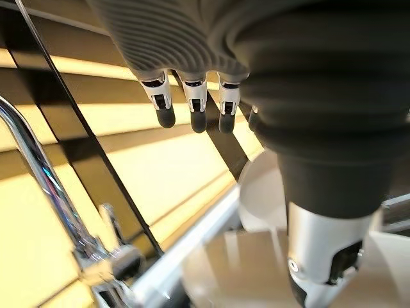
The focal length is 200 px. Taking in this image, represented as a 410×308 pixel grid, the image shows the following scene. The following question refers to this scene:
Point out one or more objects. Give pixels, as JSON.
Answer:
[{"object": "plate", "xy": [259, 199]}]

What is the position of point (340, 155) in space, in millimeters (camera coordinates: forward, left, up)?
(58, -38, 3)

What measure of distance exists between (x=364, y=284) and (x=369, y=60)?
0.146 meters

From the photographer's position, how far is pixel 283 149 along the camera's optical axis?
0.216ft

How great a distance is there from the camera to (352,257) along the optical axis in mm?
82

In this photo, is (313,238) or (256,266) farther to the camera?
(256,266)

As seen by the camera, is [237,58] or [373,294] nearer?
[237,58]

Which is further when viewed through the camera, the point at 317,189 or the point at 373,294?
the point at 373,294

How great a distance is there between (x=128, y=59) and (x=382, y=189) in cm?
10.6

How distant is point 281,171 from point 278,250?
0.089 m

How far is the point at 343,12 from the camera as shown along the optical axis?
0.136ft

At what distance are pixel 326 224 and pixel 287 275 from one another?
0.259 feet

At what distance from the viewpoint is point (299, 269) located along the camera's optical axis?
0.094 m

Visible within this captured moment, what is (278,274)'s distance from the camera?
139 millimetres

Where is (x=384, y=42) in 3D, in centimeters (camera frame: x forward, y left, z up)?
(4.3, -3.8, 2.7)

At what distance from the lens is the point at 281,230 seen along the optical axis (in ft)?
0.483

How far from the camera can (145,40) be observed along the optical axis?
0.071 meters

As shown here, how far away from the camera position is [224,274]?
0.512 feet
